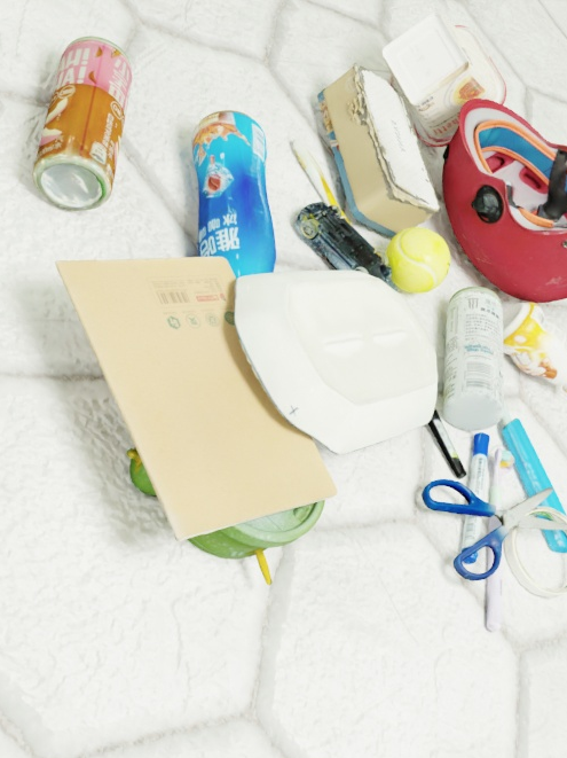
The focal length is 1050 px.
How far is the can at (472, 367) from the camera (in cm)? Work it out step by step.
Opposite edges: (473, 286), (471, 432)
Actual size across the line of sight: about 14.4 cm
Size in pixels = sqrt((473 - 471)^2 + (432 - 286)^2) = 146 px
Distance from the camera = focal length * actual size / size in pixels = 1050 * 14.4 / 146 = 103.6 cm
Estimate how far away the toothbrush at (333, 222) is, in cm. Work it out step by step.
Opposite edges: (290, 143), (389, 283)
Actual size across the line of sight: about 16.9 cm
Size in pixels = sqrt((389 - 290)^2 + (283 - 143)^2) = 171 px
Distance from the camera = focal length * actual size / size in pixels = 1050 * 16.9 / 171 = 103.8 cm
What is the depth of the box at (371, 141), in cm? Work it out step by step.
Opposite edges: (345, 71), (402, 230)
Actual size across the line of sight: about 17.3 cm
Size in pixels = sqrt((402 - 345)^2 + (230 - 71)^2) = 169 px
Distance from the camera = focal length * actual size / size in pixels = 1050 * 17.3 / 169 = 107.5 cm
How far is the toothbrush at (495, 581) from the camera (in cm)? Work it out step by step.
Opposite edges: (502, 448), (492, 631)
Actual size across the line of sight: about 16.8 cm
Size in pixels = sqrt((502 - 492)^2 + (631 - 448)^2) = 183 px
Distance from the camera = focal length * actual size / size in pixels = 1050 * 16.8 / 183 = 96.4 cm
